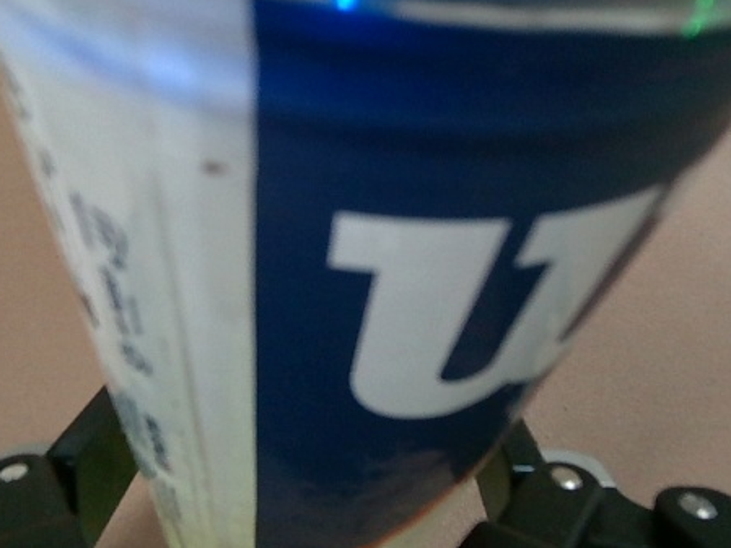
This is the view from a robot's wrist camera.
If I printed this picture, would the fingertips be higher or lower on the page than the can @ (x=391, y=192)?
lower
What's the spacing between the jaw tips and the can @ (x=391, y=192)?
13 centimeters
